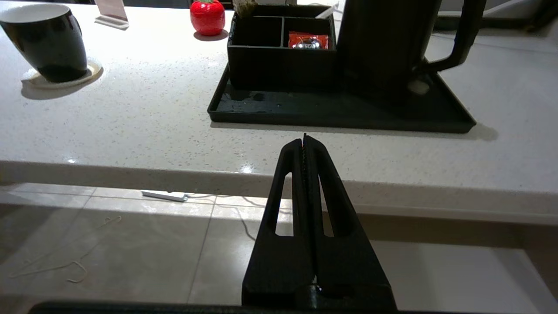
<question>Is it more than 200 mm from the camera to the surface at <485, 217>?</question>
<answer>Yes</answer>
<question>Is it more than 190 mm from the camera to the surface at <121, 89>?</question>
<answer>Yes</answer>
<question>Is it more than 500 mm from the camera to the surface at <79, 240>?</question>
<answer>Yes</answer>
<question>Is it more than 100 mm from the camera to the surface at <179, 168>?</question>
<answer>Yes</answer>
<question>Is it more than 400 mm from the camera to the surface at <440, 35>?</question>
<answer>Yes</answer>
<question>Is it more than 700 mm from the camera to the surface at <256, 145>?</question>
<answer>No</answer>
